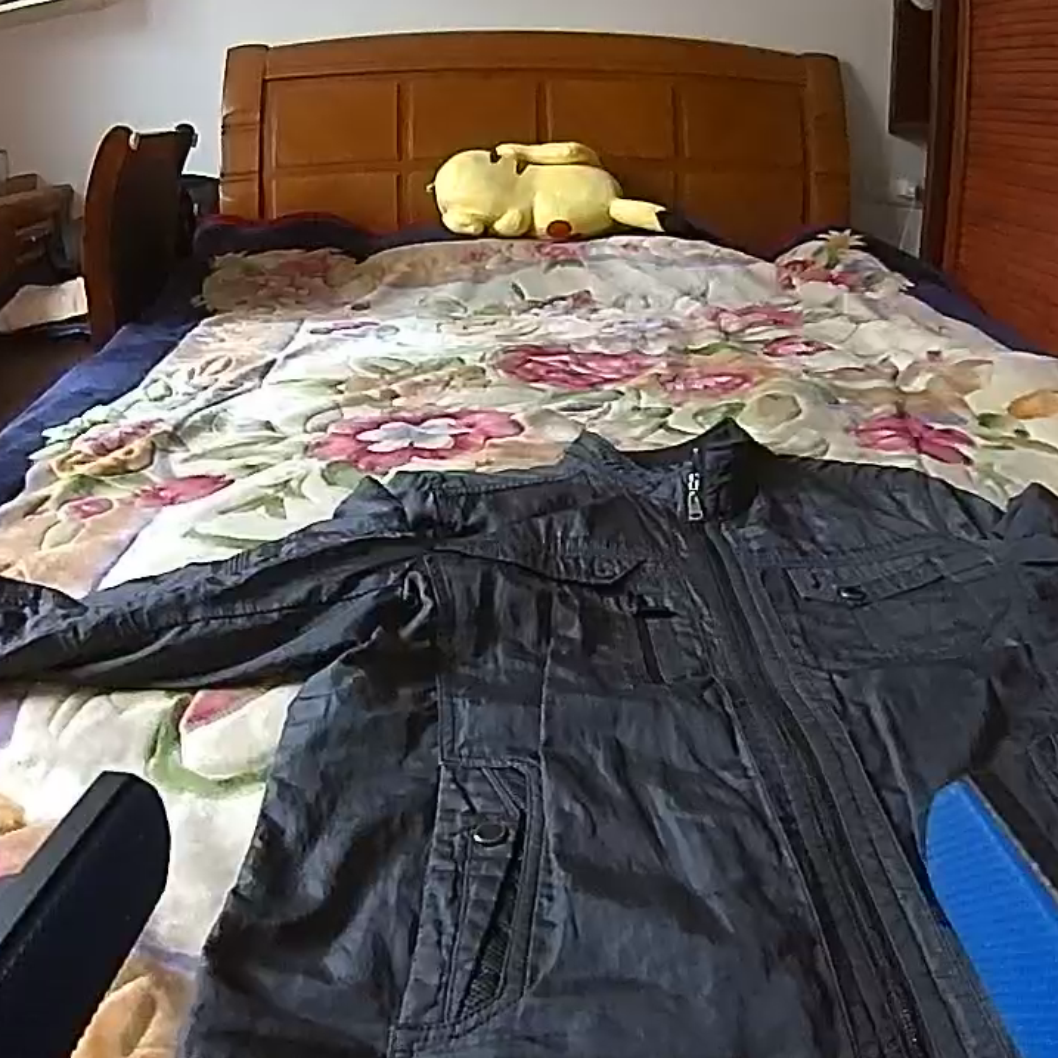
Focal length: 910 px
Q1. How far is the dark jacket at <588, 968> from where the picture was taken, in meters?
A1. 0.294 meters.

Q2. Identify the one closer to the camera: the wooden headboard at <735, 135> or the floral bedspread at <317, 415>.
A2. The floral bedspread.

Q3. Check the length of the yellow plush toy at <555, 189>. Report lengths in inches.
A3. 14.7 inches.

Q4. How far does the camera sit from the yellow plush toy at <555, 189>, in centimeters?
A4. 173.0 centimeters.

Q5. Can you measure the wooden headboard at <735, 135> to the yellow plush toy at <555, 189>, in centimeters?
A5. 48.5 centimeters.

